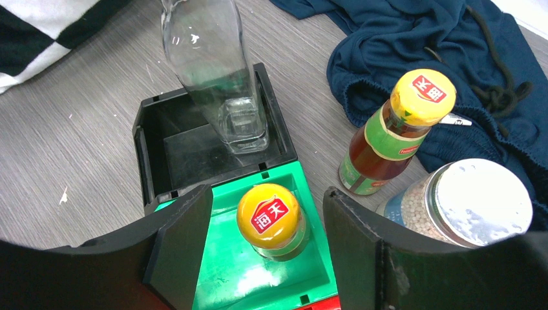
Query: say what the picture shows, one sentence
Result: A gripper's two dark fingers are around a yellow-capped bottle at a green bin, with other containers and cloths on a grey wood-look surface.
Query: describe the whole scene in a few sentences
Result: Wrist view with two black gripper fingers at the bottom, either side of a yellow-capped bottle in a green bin. A black bin next to it has a clear glass-like vessel in it. To the right are another yellow-capped bottle, a jar with a whitish lid and a dark blue cloth, and a black and white cloth is at top left.
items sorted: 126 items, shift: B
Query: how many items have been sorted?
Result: 126 items
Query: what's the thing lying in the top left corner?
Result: black and white checked cloth
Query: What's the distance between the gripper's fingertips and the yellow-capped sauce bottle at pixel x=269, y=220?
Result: around 0.7 inches
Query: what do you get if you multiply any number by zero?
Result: You always get zero.
